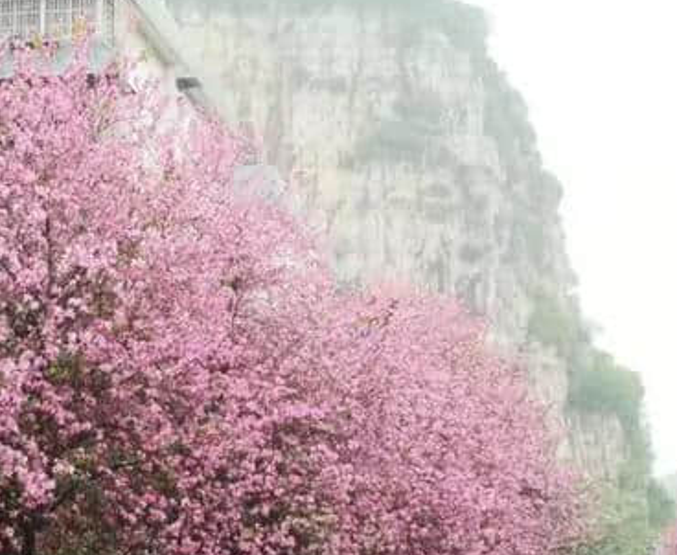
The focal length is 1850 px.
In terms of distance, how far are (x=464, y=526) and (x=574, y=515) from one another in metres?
21.5

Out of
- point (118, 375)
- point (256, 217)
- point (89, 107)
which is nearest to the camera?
point (118, 375)

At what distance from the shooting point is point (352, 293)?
52.1 m

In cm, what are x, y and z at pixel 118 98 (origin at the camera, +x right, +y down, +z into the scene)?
(-377, -307, 3192)

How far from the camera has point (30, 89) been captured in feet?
96.2

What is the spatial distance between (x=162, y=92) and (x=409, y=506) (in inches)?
689

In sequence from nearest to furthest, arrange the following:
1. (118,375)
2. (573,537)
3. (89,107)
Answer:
1. (118,375)
2. (89,107)
3. (573,537)

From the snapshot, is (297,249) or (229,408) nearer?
(229,408)

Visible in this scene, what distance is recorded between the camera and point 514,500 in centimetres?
5408

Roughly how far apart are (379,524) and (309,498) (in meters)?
6.46

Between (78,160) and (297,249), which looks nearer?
(78,160)

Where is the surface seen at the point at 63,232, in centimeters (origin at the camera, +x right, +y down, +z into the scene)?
(-411, -67, 2771)

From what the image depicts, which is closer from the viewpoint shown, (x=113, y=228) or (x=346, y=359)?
(x=113, y=228)

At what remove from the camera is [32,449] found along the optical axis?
24143mm

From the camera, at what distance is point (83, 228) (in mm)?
27832

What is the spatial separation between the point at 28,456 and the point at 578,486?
173ft

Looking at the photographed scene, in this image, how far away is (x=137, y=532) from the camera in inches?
1168

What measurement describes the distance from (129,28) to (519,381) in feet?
72.8

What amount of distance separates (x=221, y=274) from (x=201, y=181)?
5.69 ft

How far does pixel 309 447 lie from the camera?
112ft

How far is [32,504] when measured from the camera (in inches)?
993

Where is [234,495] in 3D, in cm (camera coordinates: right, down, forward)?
(-177, 371, 3135)

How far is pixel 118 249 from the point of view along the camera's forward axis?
2772 cm
